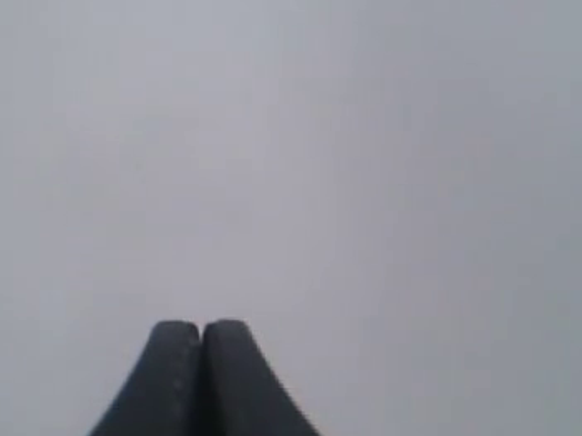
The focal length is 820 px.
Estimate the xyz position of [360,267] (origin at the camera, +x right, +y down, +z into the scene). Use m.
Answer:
(0.039, 0.028, 0.474)

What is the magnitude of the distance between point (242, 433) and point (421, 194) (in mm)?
393

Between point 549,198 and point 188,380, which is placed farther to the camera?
point 549,198

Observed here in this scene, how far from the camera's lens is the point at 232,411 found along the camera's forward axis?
0.300 ft

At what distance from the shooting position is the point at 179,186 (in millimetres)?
470

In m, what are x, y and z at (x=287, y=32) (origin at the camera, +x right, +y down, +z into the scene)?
(-0.002, -0.106, 0.464)

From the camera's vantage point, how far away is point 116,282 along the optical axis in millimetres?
473

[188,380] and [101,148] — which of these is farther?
[101,148]

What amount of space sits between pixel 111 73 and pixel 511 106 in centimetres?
22.6

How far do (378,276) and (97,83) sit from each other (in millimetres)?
196

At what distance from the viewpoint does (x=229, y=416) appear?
0.298ft

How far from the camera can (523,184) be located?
0.471m

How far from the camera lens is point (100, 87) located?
46.5 cm

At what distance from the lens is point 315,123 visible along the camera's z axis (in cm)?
46.8

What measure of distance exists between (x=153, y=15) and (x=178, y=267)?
14.7 cm

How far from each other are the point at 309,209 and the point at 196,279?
76mm

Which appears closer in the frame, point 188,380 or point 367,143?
point 188,380

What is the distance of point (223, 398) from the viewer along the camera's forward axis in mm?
94

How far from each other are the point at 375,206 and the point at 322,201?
0.030 m

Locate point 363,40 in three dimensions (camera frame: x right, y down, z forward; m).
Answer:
(0.041, -0.100, 0.464)

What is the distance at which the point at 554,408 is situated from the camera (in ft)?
1.580
